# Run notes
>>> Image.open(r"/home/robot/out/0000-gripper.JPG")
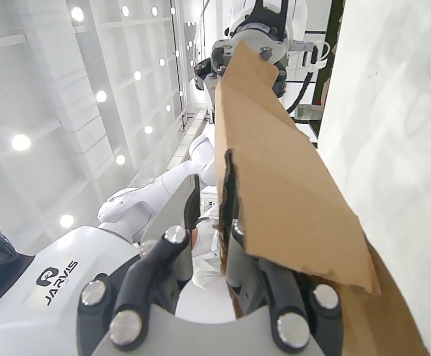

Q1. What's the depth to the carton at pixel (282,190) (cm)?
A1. 10 centimetres.

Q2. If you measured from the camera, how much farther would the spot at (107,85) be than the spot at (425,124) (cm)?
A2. By about 434 centimetres.

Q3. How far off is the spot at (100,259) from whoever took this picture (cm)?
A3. The spot at (100,259) sits about 39 centimetres away.

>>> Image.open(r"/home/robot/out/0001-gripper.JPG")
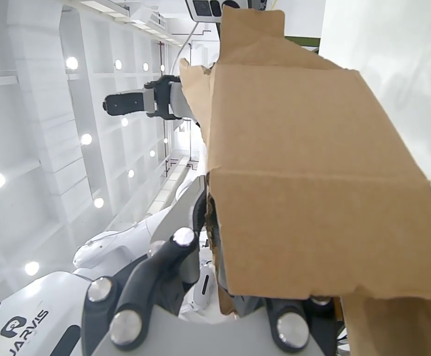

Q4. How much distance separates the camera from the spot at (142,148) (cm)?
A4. The depth is 653 centimetres.

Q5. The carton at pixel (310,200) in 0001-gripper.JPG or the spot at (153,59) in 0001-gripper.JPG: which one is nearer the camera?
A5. The carton at pixel (310,200) in 0001-gripper.JPG, I think.

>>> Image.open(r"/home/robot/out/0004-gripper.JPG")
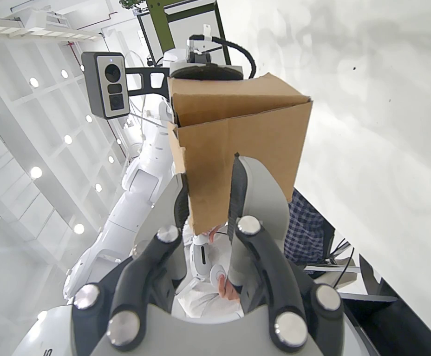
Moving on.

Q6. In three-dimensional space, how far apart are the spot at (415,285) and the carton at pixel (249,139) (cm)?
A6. Somewhere around 26 centimetres.

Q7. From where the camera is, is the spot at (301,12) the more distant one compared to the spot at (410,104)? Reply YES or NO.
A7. YES

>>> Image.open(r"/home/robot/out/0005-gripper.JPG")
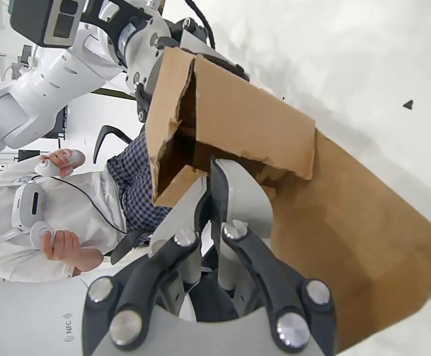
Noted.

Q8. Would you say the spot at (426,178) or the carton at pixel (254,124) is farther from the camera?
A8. Looks like the spot at (426,178).

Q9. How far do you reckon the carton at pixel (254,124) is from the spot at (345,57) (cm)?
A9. ~18 centimetres

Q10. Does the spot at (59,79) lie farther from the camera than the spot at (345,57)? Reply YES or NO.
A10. YES

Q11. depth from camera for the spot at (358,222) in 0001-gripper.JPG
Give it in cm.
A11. It's 6 centimetres away.

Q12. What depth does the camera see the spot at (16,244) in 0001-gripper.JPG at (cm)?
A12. That's 367 centimetres.

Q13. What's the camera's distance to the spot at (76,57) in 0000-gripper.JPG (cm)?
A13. About 394 centimetres.

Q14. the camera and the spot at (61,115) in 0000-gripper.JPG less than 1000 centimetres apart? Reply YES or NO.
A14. YES

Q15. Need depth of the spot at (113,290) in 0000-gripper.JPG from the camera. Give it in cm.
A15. It's about 7 centimetres away.

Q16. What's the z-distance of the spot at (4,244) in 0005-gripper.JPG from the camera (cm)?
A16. Depth: 61 centimetres.

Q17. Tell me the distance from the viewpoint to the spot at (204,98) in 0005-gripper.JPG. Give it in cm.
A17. I'd estimate 9 centimetres.

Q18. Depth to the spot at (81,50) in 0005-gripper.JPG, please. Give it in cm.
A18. Looks like 28 centimetres.

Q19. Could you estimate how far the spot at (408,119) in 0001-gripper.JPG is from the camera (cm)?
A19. Its depth is about 25 centimetres.

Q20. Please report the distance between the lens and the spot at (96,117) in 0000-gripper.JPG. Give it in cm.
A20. Estimated at 451 centimetres.

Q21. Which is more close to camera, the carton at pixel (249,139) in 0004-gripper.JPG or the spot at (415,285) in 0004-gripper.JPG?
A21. That would be the carton at pixel (249,139) in 0004-gripper.JPG.

